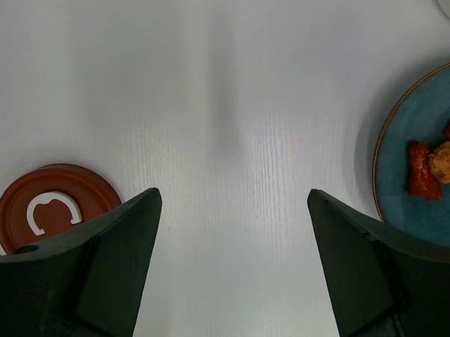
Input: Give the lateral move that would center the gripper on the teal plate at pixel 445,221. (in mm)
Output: right 225
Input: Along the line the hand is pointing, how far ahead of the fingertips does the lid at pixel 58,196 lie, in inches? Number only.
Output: 2.7
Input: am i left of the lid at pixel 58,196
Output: no
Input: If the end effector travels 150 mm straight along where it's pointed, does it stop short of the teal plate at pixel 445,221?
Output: no
